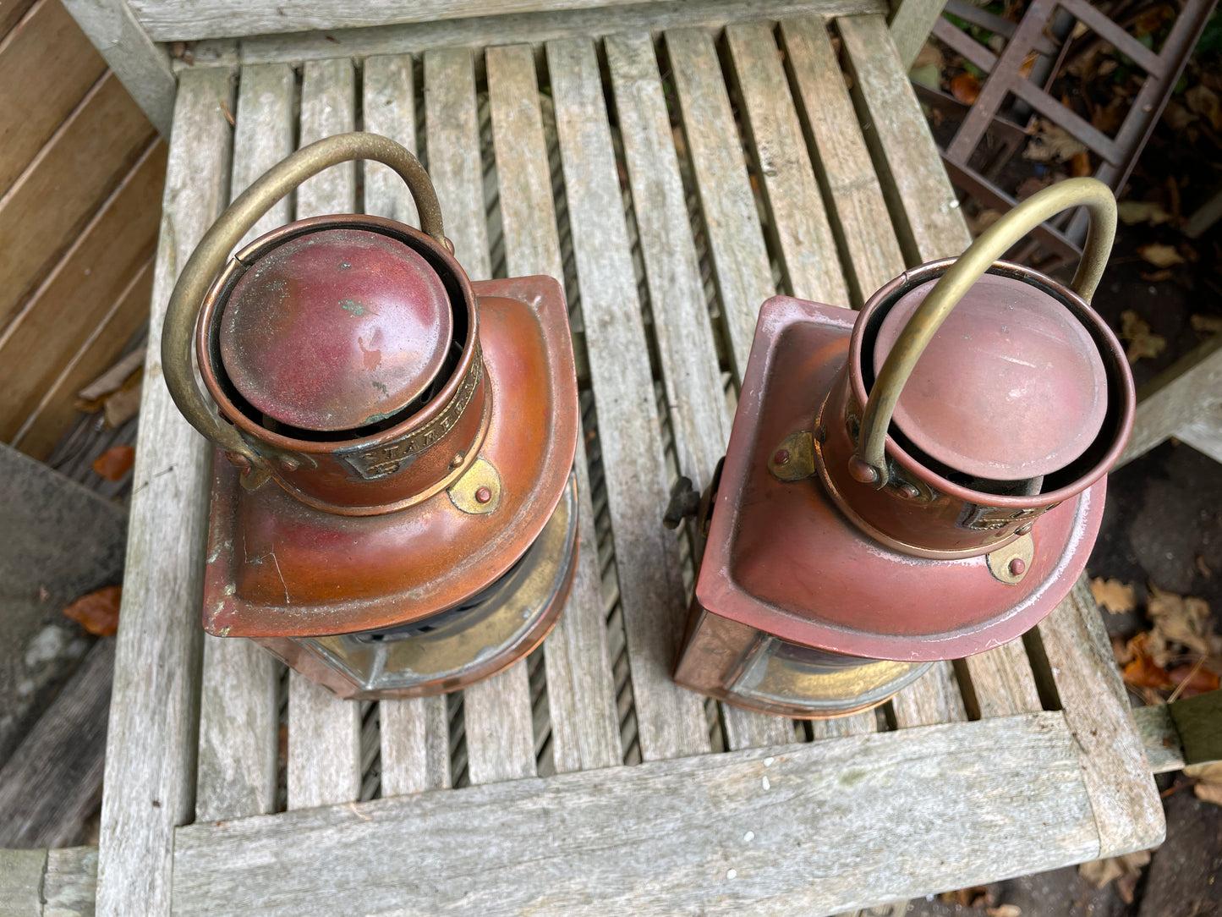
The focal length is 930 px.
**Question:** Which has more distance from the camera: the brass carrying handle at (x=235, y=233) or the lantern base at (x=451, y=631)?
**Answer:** Probably the lantern base.

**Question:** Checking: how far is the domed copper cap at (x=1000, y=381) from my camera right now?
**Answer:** The depth is 29.1 centimeters.

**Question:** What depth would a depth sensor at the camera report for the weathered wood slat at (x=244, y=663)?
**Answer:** About 48.9 centimeters.

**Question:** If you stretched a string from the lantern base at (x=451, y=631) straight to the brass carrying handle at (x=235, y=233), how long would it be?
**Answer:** Approximately 24.9 centimeters.

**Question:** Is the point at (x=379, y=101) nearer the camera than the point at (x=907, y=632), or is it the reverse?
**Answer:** the point at (x=907, y=632)

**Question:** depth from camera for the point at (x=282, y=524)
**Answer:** I'd estimate 35.5 centimeters.

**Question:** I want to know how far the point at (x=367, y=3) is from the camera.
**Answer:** It's about 59.9 centimeters away.

